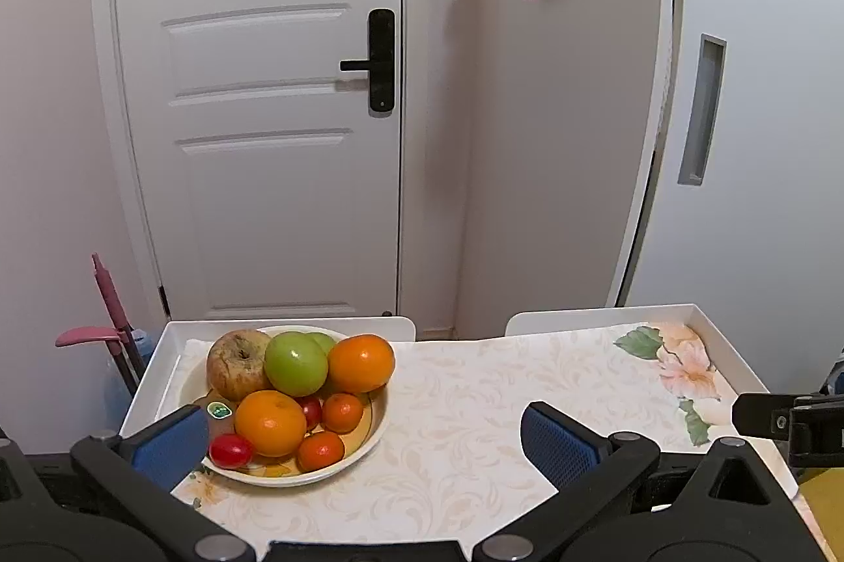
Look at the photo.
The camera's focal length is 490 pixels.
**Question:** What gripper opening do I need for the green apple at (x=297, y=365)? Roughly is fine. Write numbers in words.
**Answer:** five centimetres

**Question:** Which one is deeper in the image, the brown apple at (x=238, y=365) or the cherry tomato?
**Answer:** the brown apple

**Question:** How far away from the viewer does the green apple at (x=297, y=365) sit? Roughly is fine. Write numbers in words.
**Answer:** thirty-nine centimetres

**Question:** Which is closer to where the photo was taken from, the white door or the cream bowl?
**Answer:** the cream bowl

